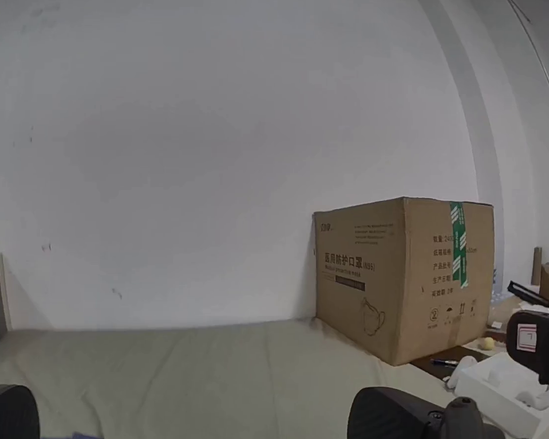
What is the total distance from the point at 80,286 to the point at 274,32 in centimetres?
168.9

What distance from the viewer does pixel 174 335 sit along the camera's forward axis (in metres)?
1.01

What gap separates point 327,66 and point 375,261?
1.15 meters

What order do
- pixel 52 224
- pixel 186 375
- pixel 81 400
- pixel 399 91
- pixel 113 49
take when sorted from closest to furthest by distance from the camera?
pixel 81 400
pixel 186 375
pixel 52 224
pixel 113 49
pixel 399 91

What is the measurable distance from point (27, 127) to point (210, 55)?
1.00 metres

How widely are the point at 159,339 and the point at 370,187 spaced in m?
1.27

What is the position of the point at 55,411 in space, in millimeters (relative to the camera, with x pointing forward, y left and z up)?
(391, 468, -437)

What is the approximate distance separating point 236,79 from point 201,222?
2.442 feet

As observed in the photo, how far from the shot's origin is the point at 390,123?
1.58 meters

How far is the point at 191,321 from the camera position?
1165 mm

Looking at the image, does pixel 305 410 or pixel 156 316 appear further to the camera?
pixel 156 316

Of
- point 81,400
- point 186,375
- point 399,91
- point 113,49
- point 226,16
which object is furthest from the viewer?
point 399,91

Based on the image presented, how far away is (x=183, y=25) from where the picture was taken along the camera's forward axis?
1.26 m

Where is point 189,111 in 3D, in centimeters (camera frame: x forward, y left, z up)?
(123.5, 37.4, 52.2)

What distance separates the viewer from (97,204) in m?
1.07

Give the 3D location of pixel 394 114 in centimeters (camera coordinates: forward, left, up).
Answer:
(159.4, -75.8, 63.9)

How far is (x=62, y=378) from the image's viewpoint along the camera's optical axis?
1.767 feet

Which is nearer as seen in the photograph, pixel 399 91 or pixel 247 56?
pixel 247 56

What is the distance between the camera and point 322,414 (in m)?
0.53

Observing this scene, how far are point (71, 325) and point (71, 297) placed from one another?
140mm

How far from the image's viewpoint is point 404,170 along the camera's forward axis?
1575 mm

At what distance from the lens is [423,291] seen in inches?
31.27

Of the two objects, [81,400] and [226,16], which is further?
[226,16]
